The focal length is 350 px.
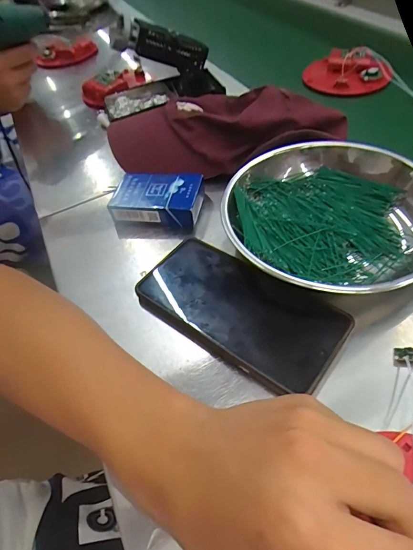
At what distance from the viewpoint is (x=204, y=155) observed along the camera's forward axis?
1.307 ft

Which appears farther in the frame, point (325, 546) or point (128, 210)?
point (128, 210)

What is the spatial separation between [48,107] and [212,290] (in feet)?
2.072

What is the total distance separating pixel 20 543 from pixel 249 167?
39.1 cm

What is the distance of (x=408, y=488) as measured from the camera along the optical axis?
157 mm

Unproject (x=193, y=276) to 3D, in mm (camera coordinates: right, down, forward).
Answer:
(-11, 1, 303)

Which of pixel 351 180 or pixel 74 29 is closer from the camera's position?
pixel 351 180

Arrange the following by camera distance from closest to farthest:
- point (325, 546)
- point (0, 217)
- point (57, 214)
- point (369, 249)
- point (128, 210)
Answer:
1. point (325, 546)
2. point (369, 249)
3. point (128, 210)
4. point (57, 214)
5. point (0, 217)

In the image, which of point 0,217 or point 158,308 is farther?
point 0,217

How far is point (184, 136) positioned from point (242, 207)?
0.128 m

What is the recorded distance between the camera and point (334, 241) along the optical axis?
1.006 feet

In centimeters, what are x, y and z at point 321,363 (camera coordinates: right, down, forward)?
(7.8, 6.1, 24.1)

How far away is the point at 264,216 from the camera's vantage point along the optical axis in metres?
0.323

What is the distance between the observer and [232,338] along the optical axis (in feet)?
0.847

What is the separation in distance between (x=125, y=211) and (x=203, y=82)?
0.886ft

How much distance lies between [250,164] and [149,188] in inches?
4.19

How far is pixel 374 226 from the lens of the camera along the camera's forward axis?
12.54 inches

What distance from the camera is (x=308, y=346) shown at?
25.0 cm

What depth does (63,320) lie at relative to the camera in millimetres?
274

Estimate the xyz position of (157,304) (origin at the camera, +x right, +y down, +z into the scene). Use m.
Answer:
(-0.040, 0.024, 0.289)

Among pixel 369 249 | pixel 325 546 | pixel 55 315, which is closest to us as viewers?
pixel 325 546

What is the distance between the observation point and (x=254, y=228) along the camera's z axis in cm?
31.5
